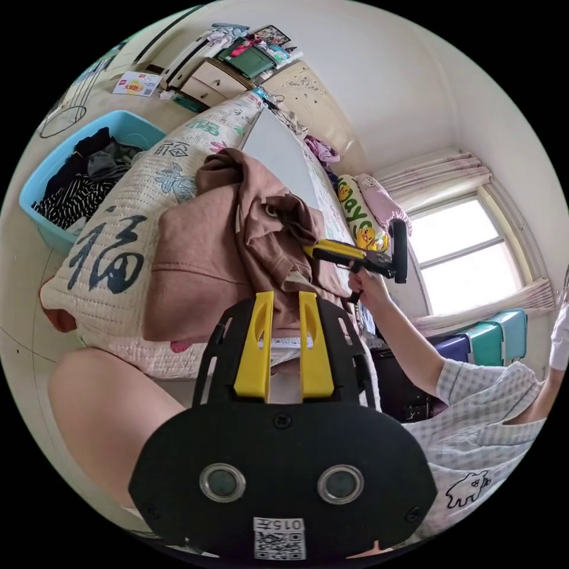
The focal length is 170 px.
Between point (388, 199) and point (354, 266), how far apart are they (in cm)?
142.0

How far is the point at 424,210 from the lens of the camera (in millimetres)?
1589

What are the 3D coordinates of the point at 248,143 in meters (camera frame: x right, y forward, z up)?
(-0.112, 0.363, 0.429)

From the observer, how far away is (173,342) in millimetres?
146

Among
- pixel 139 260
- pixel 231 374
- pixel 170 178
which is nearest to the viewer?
pixel 231 374

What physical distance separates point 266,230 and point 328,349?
0.22 m

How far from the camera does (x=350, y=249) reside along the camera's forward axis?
1.006 feet

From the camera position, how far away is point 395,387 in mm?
879

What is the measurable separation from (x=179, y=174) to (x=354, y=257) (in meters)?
0.33

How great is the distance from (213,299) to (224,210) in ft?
0.41

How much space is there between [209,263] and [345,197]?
1.76 meters

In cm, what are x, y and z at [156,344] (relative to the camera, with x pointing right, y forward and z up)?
(-13.1, 13.2, -5.4)

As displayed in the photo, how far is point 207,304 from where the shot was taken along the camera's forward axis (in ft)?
0.51

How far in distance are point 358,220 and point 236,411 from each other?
1.64 meters

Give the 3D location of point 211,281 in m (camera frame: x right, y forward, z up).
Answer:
(-0.078, 0.164, 0.010)

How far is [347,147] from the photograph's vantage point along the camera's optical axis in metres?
1.58

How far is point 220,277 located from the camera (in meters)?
0.18

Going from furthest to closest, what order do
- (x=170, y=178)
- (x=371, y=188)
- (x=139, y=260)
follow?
1. (x=371, y=188)
2. (x=170, y=178)
3. (x=139, y=260)

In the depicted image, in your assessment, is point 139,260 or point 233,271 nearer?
point 139,260

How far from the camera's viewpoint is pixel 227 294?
183 mm

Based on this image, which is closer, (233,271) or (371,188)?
(233,271)

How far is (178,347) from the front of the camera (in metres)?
0.15

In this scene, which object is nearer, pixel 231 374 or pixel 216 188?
pixel 231 374
